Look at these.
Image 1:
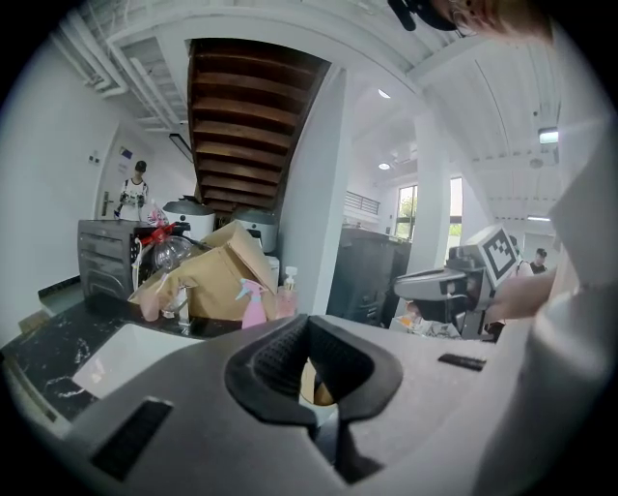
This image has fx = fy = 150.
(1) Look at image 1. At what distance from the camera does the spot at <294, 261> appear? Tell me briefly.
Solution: Roughly 57.4 inches.
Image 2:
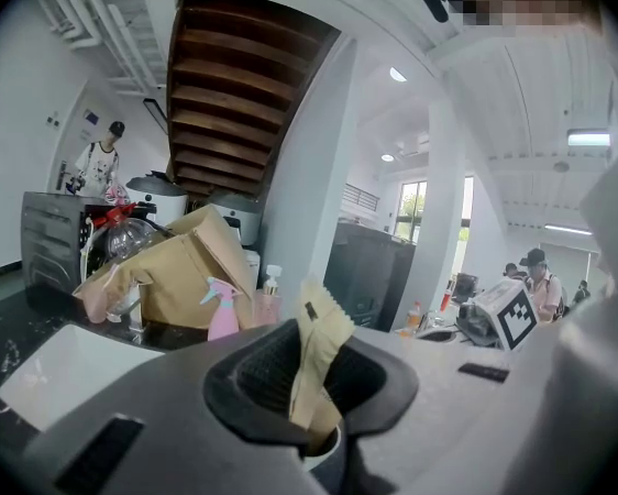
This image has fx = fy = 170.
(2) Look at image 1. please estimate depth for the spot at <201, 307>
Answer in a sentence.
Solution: It's 18.2 inches away.
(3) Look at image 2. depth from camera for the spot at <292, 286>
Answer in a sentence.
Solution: I'd say 38.6 inches.
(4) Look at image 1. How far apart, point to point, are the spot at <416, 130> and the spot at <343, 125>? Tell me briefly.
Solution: Roughly 40.7 inches in a straight line.
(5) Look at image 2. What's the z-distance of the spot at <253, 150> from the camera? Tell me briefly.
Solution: About 74.3 inches.
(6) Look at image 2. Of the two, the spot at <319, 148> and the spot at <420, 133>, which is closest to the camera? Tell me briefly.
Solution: Closer: the spot at <319, 148>
